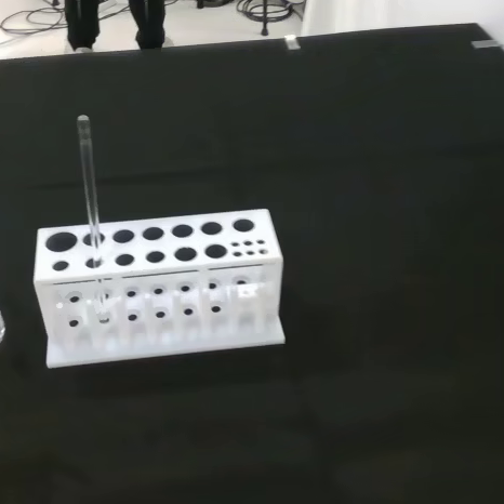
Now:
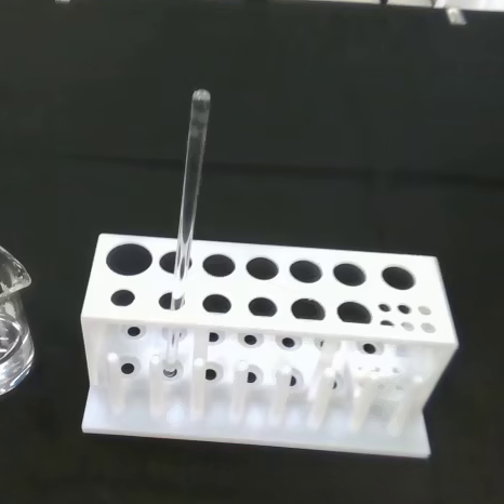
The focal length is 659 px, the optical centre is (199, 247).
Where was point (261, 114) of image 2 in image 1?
[150, 137]
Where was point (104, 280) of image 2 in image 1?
[46, 257]
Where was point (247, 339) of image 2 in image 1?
[156, 291]
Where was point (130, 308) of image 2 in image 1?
[66, 271]
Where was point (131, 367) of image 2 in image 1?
[76, 322]
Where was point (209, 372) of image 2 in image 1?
[131, 316]
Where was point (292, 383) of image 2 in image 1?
[189, 312]
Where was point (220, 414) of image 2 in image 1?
[142, 340]
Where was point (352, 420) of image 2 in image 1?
[230, 326]
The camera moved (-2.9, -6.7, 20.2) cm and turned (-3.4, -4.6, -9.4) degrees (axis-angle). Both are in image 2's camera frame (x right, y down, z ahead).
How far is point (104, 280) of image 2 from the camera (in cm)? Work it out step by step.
In image 1: (46, 257)
Lens distortion: small
Without the rotation = (46, 257) rotated by (3.4, 4.6, 9.4) degrees = (104, 198)
Shift in y = 198 - 280 = -82 px
Pixels from centre = 198 - 247 = -49 px
Depth = (focal length × move down - pixels from centre × move ahead) / shift = (659 × (-6.7) - (-49) × 20.2) / (-82) = (-4415.3 - (-989.8)) / (-82) = -3425.5 / (-82) = 41.8 cm
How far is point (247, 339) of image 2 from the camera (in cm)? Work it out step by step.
In image 1: (156, 291)
Lens distortion: small
Without the rotation = (156, 291) rotated by (3.4, 4.6, 9.4) degrees = (205, 249)
Shift in y = 249 - 339 = -90 px
Pixels from centre = 249 - 247 = 2 px
Depth = (focal length × move down - pixels from centre × move ahead) / shift = (659 × (-6.7) - 2 × 20.2) / (-90) = (-4415.3 - 40.4) / (-90) = -4455.7 / (-90) = 49.5 cm
